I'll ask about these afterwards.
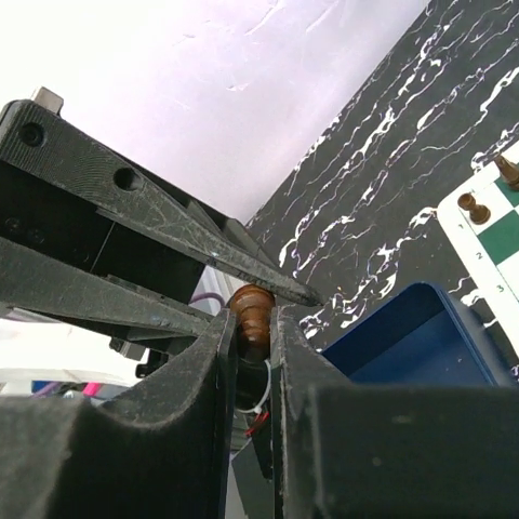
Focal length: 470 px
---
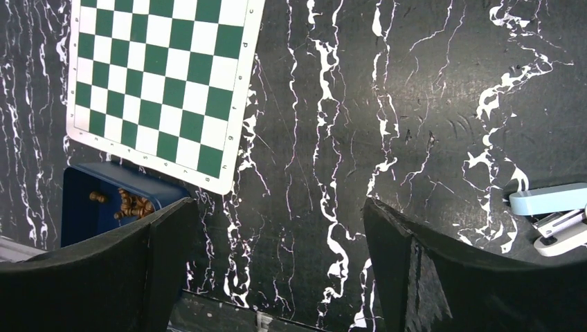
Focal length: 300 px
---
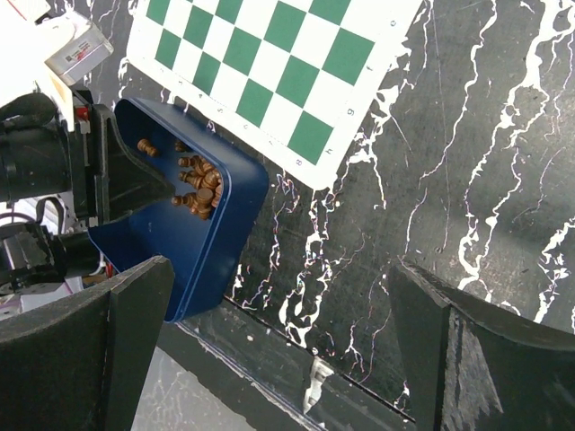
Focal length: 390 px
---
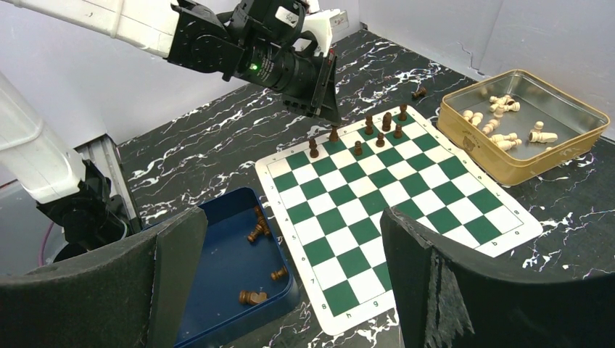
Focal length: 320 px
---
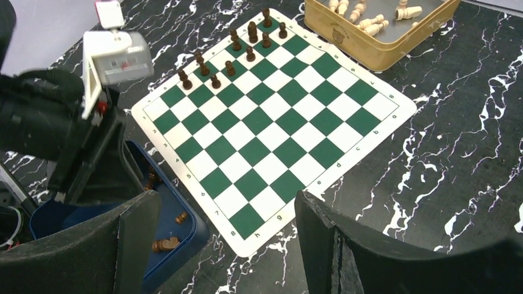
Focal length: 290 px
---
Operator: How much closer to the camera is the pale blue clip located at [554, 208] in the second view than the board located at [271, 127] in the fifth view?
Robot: 8.4 inches
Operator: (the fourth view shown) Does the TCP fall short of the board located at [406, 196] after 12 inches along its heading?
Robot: No
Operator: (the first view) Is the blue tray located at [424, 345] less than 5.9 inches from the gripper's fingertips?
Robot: No
